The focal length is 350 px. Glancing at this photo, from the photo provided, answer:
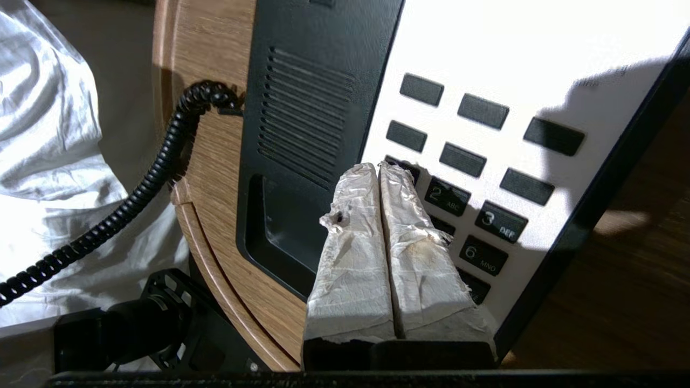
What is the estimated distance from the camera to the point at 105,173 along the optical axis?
49.9 centimetres

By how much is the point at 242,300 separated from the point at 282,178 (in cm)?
14.8

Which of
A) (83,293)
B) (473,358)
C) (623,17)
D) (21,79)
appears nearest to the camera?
(473,358)

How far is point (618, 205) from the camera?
131mm

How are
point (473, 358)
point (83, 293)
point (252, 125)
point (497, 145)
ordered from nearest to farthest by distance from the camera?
1. point (473, 358)
2. point (497, 145)
3. point (252, 125)
4. point (83, 293)

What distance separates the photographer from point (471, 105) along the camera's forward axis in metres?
0.117

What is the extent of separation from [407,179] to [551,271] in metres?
0.059

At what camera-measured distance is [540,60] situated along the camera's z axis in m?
0.103

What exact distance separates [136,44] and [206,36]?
1.281 feet

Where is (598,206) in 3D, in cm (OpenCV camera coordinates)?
(7.7, 0.3, 10.5)

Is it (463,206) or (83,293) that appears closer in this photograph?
(463,206)

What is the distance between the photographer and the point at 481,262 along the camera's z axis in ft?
0.423

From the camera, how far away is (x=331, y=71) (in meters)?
0.145

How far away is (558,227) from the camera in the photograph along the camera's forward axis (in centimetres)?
11.2

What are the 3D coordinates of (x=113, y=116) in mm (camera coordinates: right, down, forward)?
(-351, -119, 520)

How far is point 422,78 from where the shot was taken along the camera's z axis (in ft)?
0.406

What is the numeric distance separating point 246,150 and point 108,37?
1.482 ft

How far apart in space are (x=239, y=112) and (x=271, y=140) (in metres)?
0.061

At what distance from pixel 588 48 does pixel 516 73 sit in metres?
0.019

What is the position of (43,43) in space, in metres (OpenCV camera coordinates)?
(-0.358, -0.180, 0.409)

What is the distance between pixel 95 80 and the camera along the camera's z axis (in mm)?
479

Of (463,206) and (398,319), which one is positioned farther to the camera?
(463,206)

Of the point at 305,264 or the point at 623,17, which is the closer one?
the point at 623,17
